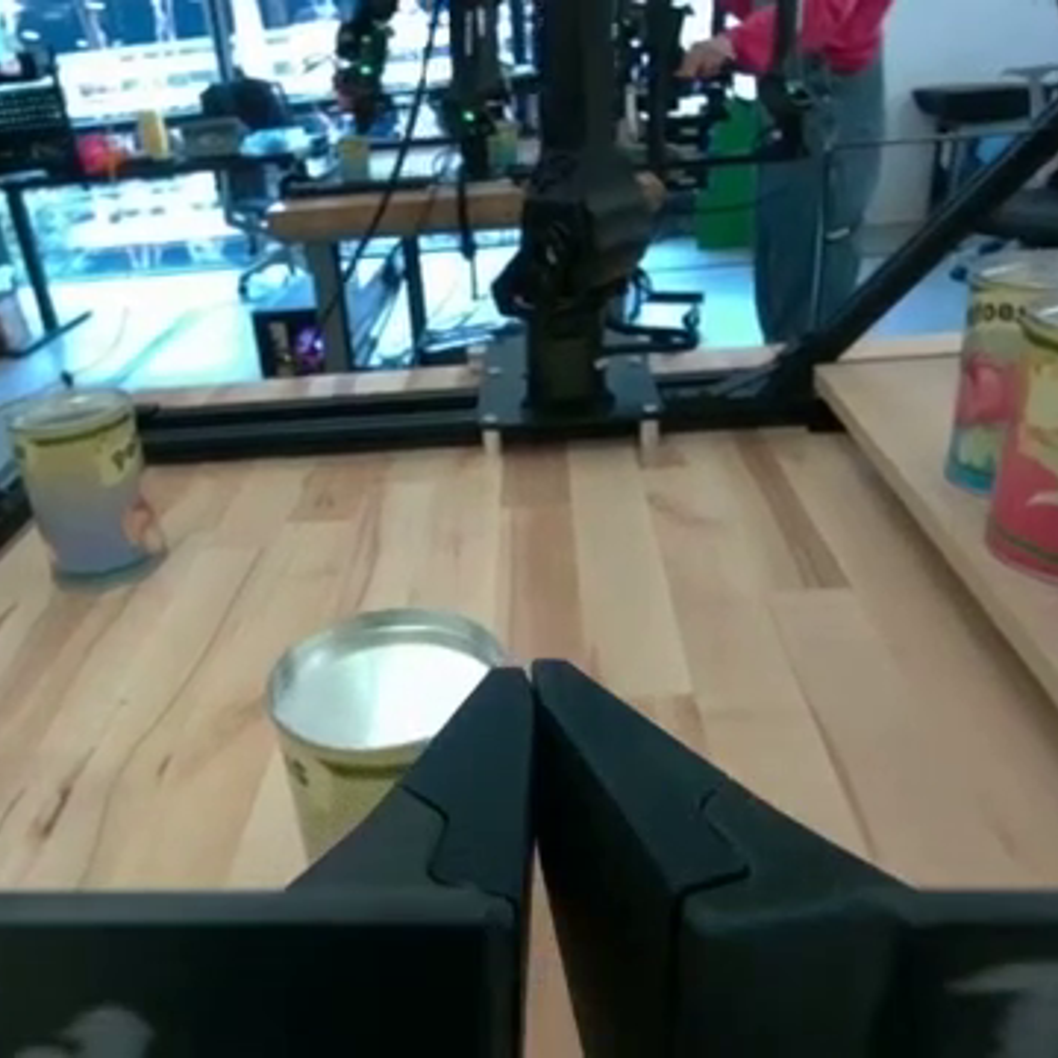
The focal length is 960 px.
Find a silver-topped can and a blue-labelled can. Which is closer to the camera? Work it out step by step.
Silver-topped can: pixel (371, 686), depth ≈ 26.3 cm
Blue-labelled can: pixel (69, 427), depth ≈ 50.0 cm
Comparison: 26.3 < 50.0
Answer: silver-topped can
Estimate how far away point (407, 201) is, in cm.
184.7
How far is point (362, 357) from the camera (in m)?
2.34
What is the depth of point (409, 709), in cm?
25.3
